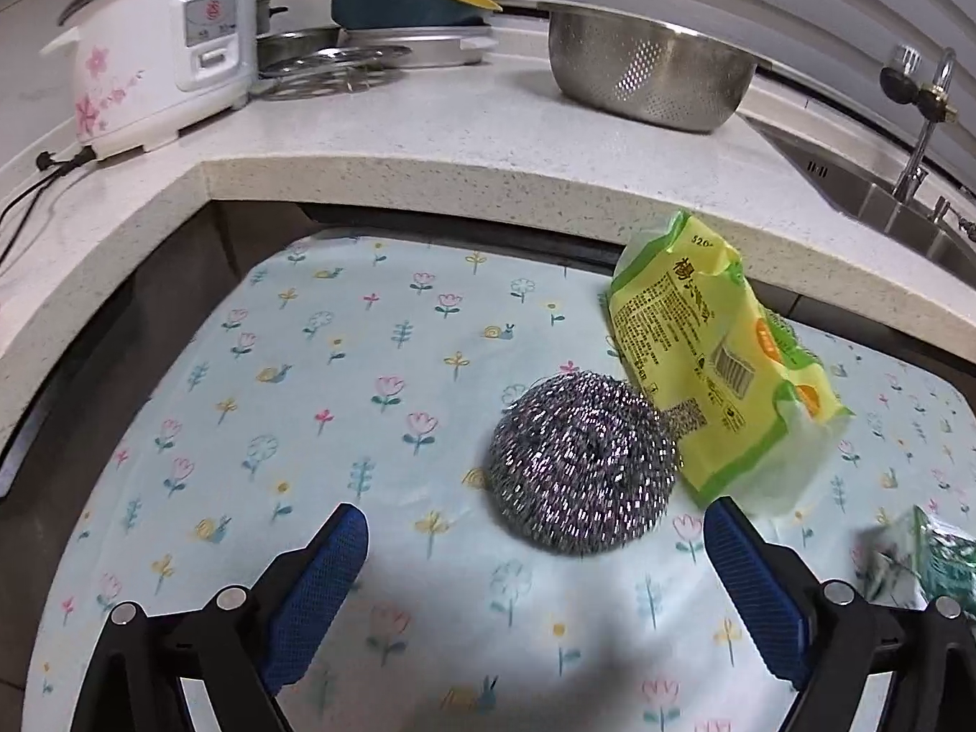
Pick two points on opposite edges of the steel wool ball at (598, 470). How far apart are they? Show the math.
Actual size ≈ 7.6 cm
Endpoints: (492, 435), (671, 494)
Apparent size = √((671 − 492)² + (494 − 435)²) = 188 px
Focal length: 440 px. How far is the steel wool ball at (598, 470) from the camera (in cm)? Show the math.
Depth = focal length × actual size ÷ apparent size = 440 × 7.6 ÷ 188 = 17.8 cm
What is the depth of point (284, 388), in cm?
21.6
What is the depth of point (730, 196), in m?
0.290
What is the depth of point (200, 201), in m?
0.267
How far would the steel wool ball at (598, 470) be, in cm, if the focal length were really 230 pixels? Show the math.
Depth = focal length × actual size ÷ apparent size = 230 × 7.6 ÷ 188 = 9.3 cm
